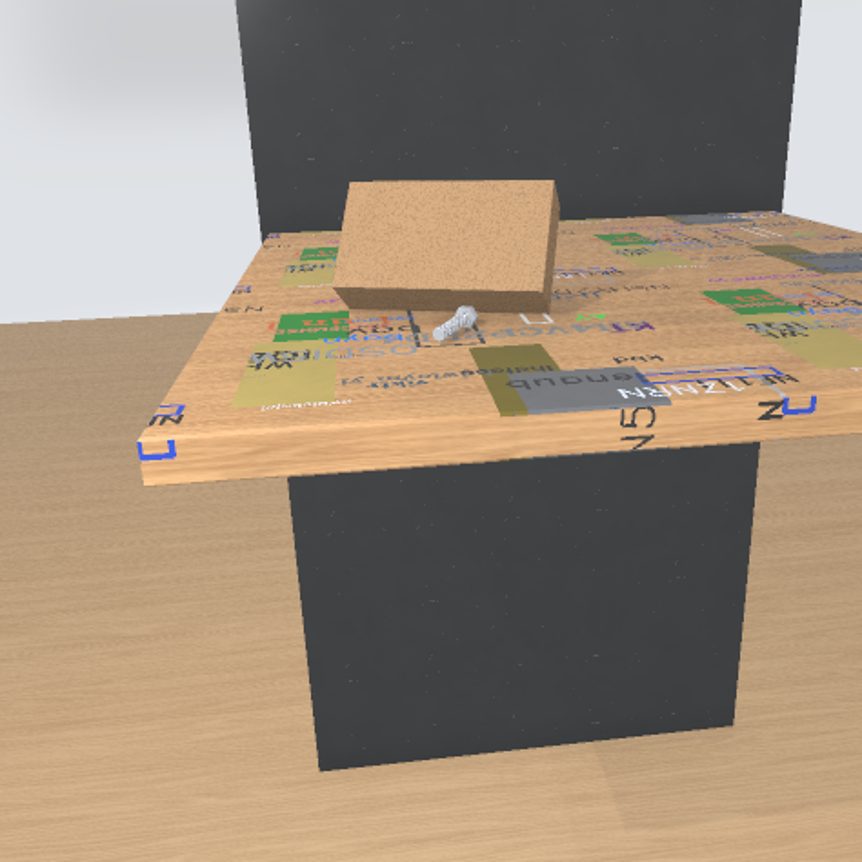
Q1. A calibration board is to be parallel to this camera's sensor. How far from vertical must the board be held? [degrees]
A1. 21

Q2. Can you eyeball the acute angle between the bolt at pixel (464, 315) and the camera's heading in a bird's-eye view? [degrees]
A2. 23

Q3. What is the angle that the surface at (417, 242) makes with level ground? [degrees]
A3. 53

